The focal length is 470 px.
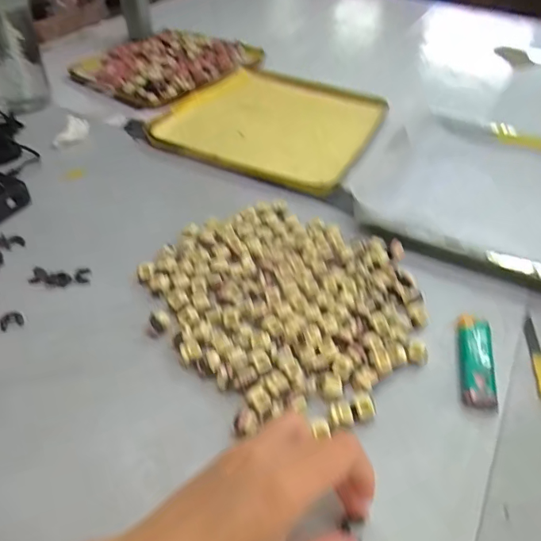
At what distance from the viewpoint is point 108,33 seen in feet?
3.083

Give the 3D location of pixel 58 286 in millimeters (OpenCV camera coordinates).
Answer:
(-175, 13, 388)

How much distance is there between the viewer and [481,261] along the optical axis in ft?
1.356

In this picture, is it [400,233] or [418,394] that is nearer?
[418,394]

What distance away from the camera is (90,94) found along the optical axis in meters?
0.644

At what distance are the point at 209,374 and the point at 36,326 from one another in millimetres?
143

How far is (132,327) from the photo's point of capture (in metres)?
0.364

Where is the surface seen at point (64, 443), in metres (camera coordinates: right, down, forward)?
(-0.130, 0.109, 0.297)

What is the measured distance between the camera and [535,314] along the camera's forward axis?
388mm

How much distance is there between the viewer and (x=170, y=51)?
74.0 cm

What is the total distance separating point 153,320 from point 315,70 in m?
0.876

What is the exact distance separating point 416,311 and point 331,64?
859mm

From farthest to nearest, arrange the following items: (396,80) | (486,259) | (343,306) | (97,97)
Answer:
(396,80) → (97,97) → (486,259) → (343,306)

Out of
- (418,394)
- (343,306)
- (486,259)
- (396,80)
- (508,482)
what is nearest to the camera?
(508,482)

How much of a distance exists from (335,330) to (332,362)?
2.9cm

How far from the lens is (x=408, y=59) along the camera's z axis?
3.471 ft

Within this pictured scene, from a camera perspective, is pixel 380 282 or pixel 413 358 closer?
pixel 413 358

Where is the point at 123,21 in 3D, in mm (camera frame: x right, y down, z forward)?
(-276, -468, 883)

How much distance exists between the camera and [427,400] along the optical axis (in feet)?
1.072

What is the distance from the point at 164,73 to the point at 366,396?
53.3cm

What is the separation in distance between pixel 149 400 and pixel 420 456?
7.16 inches

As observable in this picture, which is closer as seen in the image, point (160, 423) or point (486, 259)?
point (160, 423)

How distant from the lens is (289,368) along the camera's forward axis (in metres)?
0.328
